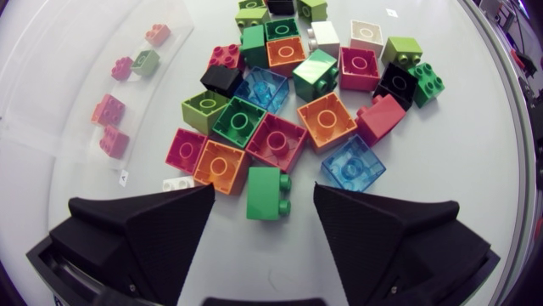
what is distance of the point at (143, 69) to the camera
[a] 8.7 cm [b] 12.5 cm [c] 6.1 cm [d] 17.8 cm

[d] 17.8 cm

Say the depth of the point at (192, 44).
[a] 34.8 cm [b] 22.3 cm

[b] 22.3 cm

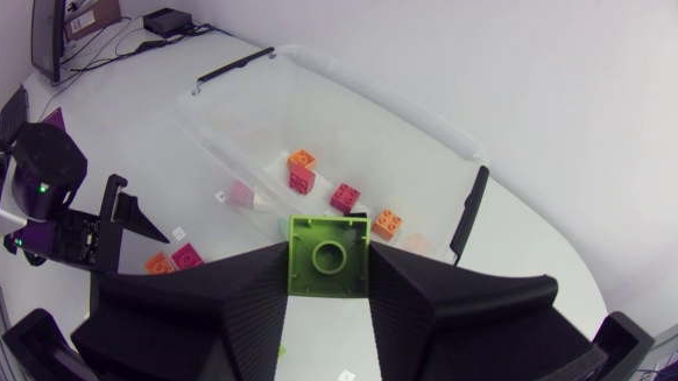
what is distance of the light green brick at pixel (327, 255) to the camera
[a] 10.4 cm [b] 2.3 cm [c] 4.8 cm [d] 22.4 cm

[a] 10.4 cm

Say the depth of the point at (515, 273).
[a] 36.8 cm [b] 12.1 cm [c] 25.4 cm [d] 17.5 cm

[a] 36.8 cm

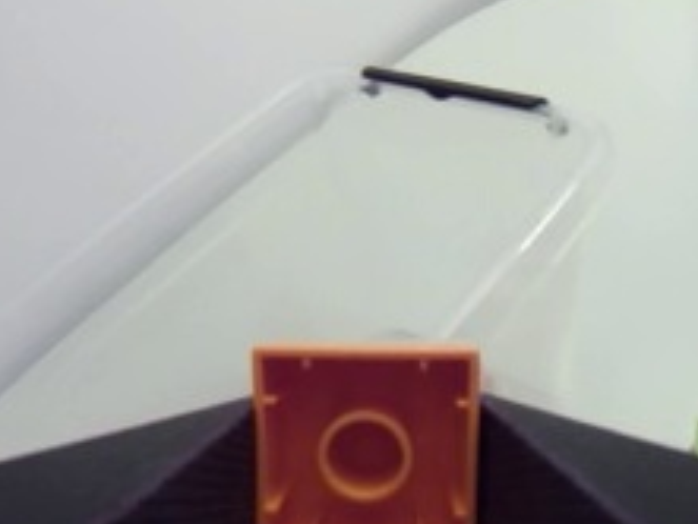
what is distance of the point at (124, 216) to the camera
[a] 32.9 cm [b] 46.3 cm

[a] 32.9 cm

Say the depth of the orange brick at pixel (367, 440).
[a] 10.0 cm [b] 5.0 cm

[a] 10.0 cm

